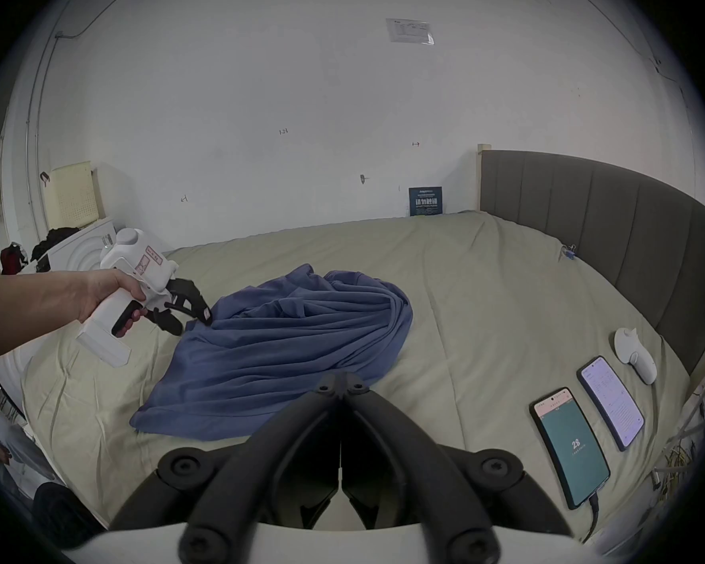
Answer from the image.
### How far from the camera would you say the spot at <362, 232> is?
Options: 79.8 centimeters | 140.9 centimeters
79.8 centimeters

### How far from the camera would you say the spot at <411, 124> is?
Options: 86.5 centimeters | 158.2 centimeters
86.5 centimeters

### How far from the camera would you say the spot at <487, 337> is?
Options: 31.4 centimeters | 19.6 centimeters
31.4 centimeters

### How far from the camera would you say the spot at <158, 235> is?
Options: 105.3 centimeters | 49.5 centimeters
105.3 centimeters

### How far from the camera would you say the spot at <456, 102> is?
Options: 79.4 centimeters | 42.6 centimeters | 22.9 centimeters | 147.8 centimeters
79.4 centimeters

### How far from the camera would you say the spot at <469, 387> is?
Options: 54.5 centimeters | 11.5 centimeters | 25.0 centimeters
25.0 centimeters

